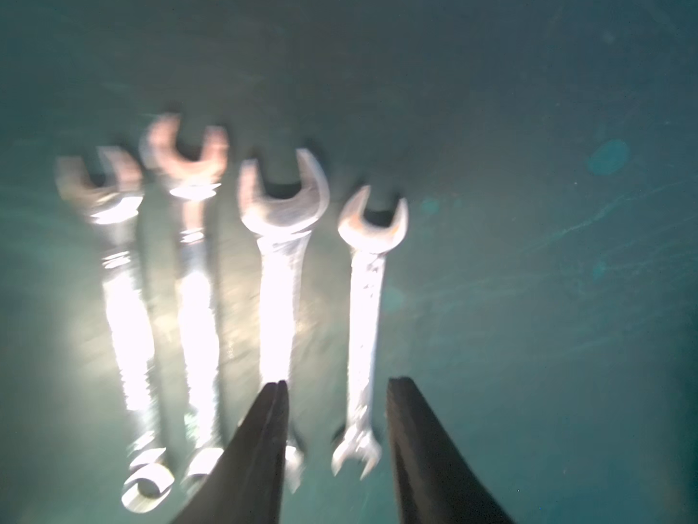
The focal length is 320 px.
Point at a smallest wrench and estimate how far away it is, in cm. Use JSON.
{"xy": [366, 326], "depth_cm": 15.8}
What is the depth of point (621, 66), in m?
0.14
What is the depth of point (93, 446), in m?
0.16
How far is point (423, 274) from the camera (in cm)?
15.4
